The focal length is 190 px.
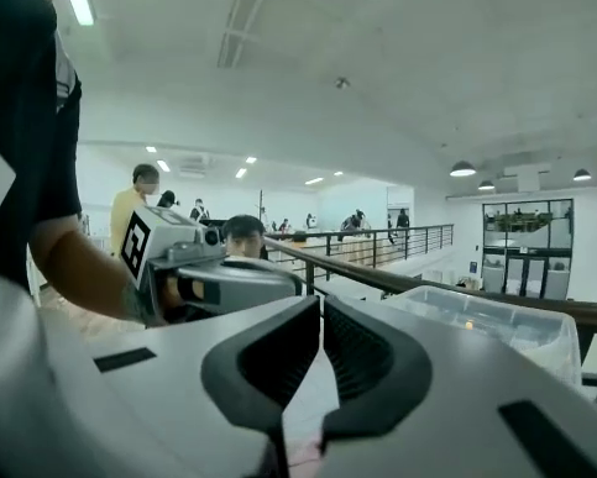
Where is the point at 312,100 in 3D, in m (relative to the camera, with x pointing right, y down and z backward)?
(0.174, -2.279, -2.549)

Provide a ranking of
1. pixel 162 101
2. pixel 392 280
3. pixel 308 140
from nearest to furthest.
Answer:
pixel 392 280, pixel 162 101, pixel 308 140

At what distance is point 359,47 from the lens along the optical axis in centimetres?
156.3

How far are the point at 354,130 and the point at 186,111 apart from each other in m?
2.852

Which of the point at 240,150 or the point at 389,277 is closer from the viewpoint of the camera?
the point at 389,277

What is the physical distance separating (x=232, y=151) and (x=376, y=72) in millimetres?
2478

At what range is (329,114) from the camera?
2.749m

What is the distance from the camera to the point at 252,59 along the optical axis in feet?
6.162

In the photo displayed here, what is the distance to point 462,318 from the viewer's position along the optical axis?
0.404 m

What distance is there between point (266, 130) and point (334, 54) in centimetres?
147.5

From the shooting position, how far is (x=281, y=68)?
81.06 inches

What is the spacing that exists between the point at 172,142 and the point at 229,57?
1.371 meters

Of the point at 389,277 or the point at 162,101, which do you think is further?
the point at 162,101

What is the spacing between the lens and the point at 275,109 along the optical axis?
2398mm

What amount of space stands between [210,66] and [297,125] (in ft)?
5.212

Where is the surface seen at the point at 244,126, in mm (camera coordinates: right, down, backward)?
(-810, -1547, -2298)

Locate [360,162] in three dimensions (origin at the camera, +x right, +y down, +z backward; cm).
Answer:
(123.4, -152.8, -337.5)

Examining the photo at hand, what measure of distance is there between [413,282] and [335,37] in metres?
2.772

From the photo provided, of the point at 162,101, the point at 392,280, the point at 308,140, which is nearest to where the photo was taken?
the point at 392,280

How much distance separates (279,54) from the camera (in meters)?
1.796

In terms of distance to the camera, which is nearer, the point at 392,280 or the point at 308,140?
the point at 392,280

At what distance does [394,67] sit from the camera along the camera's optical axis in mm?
1787

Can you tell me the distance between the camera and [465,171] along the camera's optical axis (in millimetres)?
2539
